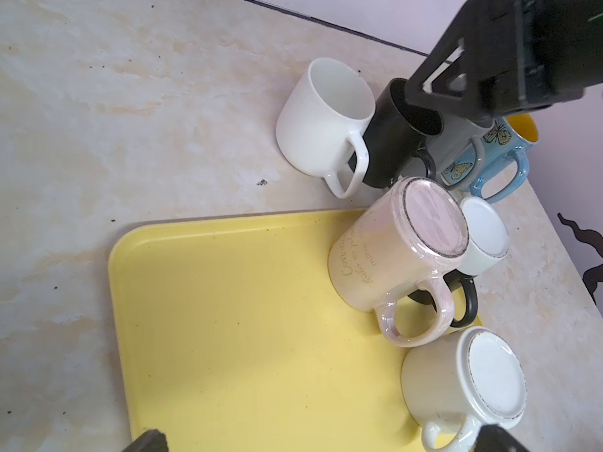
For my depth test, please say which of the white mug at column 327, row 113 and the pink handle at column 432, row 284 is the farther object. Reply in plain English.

The white mug lies farther out.

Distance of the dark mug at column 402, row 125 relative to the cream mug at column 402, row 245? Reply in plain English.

About 6.5 inches, straight-line.

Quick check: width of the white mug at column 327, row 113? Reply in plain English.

Looks like 3.7 inches.

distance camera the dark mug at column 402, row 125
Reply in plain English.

Roughly 14.3 inches from the viewpoint.

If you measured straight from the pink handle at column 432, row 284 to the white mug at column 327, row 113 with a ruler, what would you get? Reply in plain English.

Looks like 7.3 inches.

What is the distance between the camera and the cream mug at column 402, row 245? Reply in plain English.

Roughly 10.3 inches.

